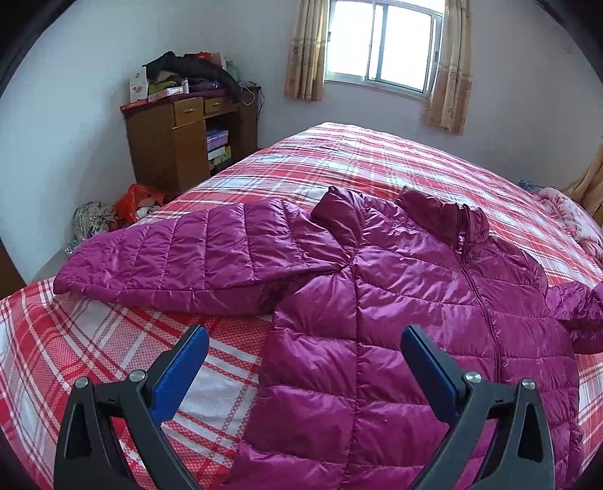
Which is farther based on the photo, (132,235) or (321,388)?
(132,235)

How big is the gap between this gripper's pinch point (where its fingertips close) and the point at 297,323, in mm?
53

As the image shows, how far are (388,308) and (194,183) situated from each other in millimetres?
1706

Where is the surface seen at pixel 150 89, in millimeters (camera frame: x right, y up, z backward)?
(-1076, 1193, -1031)

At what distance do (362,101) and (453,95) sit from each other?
819 millimetres

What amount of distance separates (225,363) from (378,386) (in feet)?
0.400

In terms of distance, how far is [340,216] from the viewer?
0.286 meters

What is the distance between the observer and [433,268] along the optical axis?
26.2cm

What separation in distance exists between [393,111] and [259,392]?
7.175 ft

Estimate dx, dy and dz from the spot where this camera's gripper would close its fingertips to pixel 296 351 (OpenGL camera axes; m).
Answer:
(-0.004, -0.032, -0.027)

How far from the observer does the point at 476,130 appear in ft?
4.588

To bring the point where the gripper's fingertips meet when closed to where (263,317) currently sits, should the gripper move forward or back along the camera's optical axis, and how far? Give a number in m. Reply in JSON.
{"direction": "forward", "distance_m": 0.078}

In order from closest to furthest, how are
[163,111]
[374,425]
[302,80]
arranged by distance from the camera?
[374,425] → [163,111] → [302,80]

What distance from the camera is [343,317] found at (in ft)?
0.627

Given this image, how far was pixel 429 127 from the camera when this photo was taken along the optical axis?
1595 mm

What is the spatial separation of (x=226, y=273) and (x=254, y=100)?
2196 millimetres

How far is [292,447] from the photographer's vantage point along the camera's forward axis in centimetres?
11.1

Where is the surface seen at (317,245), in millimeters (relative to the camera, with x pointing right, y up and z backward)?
(15, 14, -247)

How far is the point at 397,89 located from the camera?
149.7 centimetres

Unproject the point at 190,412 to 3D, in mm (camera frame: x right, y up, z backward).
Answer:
(-86, -117, -133)

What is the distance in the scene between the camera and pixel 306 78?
1.541 m

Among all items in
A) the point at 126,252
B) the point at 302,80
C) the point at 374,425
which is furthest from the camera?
the point at 302,80

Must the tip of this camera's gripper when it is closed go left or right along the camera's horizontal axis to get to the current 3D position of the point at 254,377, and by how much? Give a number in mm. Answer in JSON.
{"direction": "left", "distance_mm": 38}

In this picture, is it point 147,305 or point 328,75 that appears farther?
point 328,75

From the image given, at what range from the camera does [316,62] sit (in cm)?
143.4

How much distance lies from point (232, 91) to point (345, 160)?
1.552 meters

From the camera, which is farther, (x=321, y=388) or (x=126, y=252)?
(x=126, y=252)
